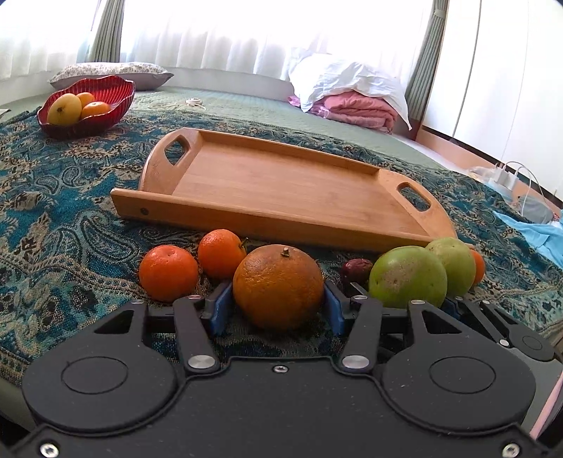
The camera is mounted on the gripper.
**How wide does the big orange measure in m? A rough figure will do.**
The big orange has a width of 0.05 metres.

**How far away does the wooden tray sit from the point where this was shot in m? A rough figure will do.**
The wooden tray appears at a camera distance of 0.32 metres.

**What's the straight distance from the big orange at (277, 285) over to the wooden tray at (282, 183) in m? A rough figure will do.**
The 3D distance between the big orange and the wooden tray comes to 0.21 metres.

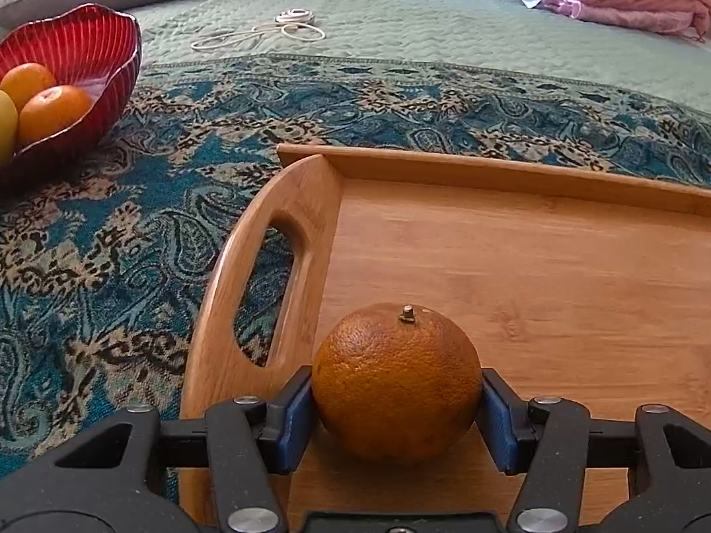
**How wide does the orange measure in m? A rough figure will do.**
The orange has a width of 0.05 metres.

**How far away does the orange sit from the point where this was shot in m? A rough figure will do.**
The orange appears at a camera distance of 0.12 metres.

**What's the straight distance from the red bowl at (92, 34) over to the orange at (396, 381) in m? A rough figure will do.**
The 3D distance between the red bowl and the orange comes to 0.45 metres.

